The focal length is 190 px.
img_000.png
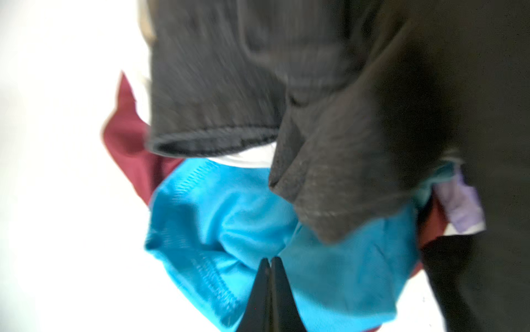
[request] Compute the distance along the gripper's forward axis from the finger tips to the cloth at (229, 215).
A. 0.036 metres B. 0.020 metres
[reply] A. 0.036 metres
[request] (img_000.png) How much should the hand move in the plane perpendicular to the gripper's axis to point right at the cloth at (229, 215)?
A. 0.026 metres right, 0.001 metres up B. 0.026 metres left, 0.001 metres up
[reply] B. 0.026 metres left, 0.001 metres up
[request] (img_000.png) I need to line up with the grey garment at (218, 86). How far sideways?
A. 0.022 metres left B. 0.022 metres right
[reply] A. 0.022 metres left
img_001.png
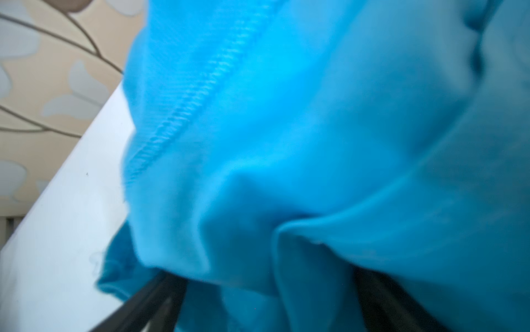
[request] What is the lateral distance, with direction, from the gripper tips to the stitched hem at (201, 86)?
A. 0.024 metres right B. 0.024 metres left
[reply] B. 0.024 metres left
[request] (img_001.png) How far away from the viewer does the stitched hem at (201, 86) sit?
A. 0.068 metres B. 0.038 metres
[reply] A. 0.068 metres
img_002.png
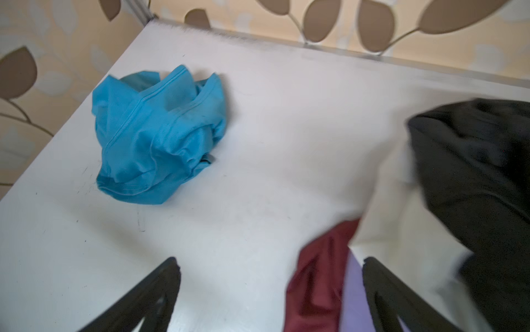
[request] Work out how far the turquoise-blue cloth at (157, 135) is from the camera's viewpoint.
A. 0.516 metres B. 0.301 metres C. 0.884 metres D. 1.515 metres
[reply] B. 0.301 metres
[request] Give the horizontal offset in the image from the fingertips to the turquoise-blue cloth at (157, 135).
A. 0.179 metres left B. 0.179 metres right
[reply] A. 0.179 metres left
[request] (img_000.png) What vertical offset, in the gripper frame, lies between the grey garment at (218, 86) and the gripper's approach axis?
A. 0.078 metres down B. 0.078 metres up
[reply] B. 0.078 metres up
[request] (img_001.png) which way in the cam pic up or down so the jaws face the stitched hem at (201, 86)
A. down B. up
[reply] B. up
